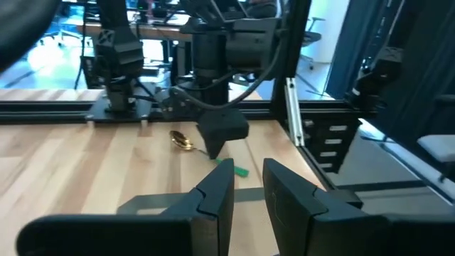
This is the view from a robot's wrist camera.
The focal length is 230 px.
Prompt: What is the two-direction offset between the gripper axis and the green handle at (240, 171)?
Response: Right by 0.9 cm; down by 15.0 cm.

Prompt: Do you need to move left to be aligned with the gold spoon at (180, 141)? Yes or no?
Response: Yes.

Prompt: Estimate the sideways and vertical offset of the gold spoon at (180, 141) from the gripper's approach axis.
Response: Left by 10.9 cm; down by 12.3 cm.

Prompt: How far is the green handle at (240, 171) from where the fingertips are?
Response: About 29.9 cm.

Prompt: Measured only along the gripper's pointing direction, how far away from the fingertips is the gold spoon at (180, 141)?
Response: About 33.3 cm.

